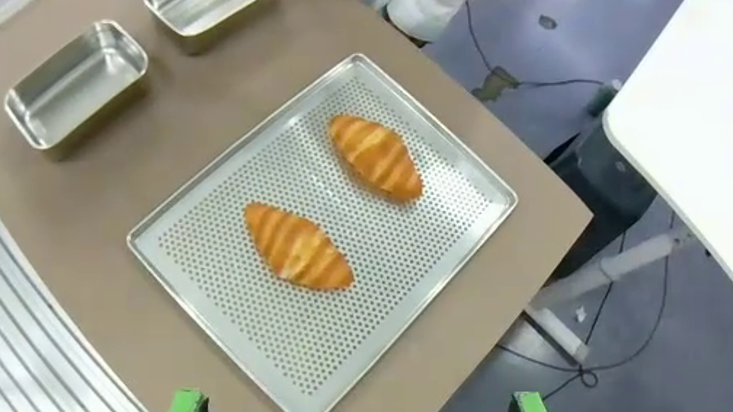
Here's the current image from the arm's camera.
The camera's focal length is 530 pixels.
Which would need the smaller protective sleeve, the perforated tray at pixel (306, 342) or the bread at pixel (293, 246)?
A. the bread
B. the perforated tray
A.

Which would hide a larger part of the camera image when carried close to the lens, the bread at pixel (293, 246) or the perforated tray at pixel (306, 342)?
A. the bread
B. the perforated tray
B.

